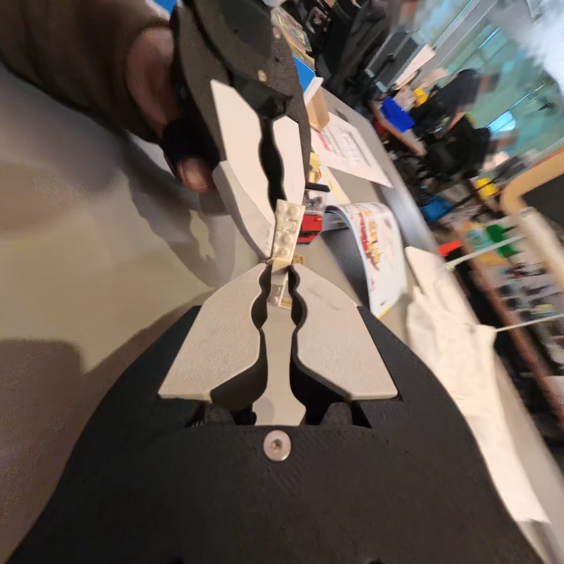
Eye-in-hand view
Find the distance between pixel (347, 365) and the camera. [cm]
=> 7.1 cm.
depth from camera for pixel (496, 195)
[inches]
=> 159.1 in.
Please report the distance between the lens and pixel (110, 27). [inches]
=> 5.8 in.
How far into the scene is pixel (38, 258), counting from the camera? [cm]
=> 14.4 cm.
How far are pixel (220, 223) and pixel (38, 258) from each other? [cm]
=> 13.4 cm.
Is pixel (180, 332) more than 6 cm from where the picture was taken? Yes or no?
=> Yes.
